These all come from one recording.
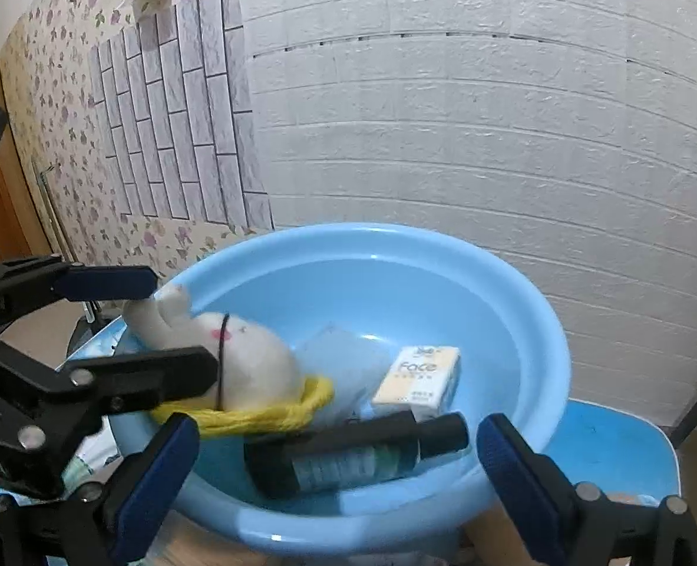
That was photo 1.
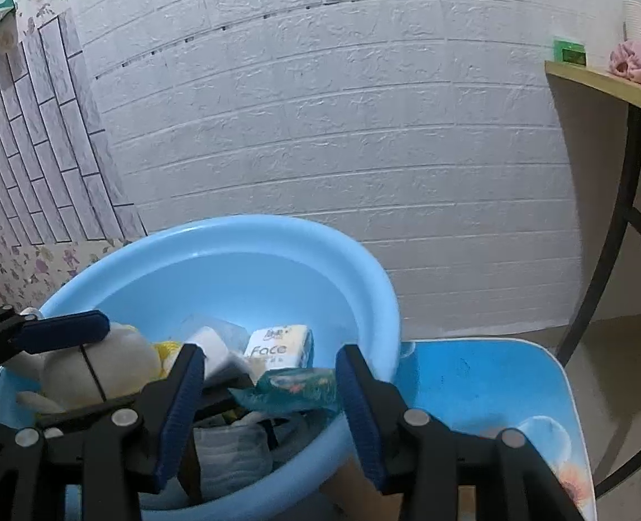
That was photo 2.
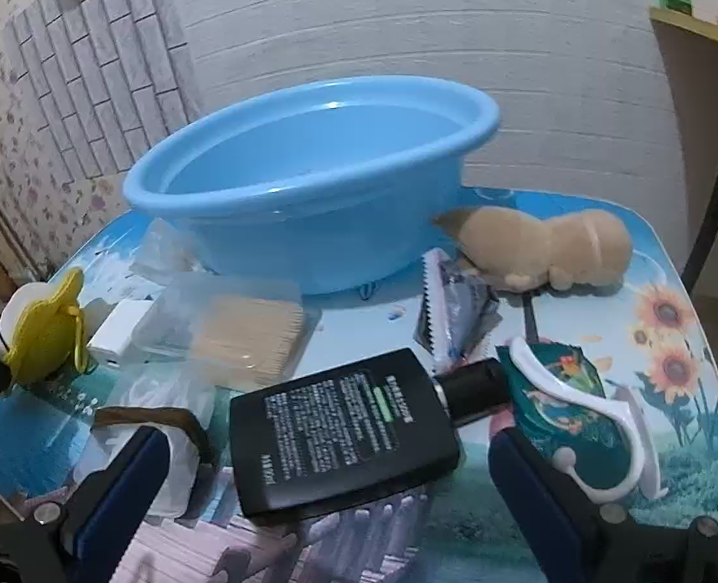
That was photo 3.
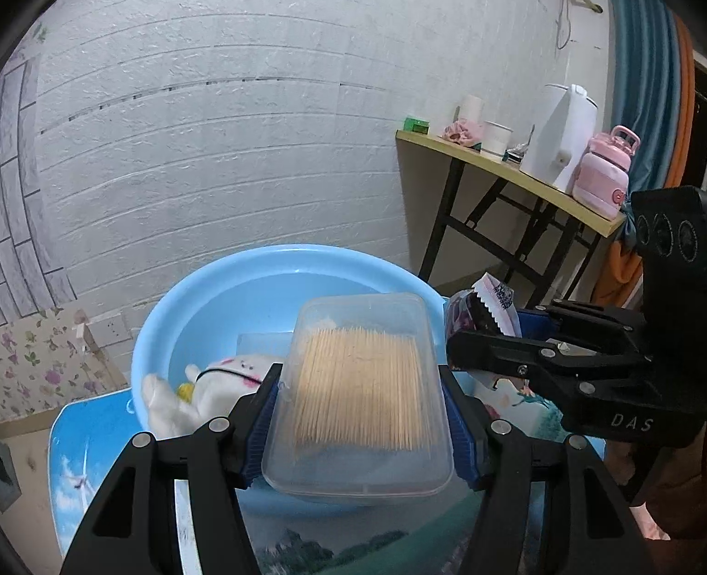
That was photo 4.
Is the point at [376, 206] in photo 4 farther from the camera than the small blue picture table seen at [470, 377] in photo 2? yes
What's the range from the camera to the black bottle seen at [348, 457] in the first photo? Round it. 17 centimeters
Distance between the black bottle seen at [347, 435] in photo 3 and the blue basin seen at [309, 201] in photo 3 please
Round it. 10 centimeters
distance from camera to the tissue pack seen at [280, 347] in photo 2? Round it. 24 centimeters
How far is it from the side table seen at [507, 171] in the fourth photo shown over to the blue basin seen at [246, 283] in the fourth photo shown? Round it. 51 centimeters
